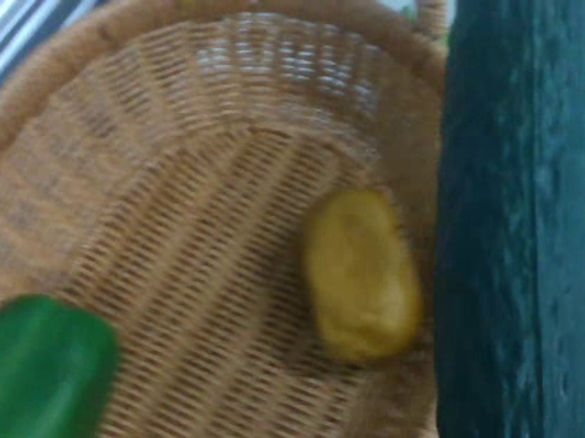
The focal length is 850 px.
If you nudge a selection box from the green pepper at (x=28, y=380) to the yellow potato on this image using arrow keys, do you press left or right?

Right

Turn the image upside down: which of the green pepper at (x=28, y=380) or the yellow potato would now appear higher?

The green pepper

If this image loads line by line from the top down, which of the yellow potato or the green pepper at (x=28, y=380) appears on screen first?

The yellow potato

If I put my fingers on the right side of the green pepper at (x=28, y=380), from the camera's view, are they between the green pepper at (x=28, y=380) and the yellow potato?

Yes

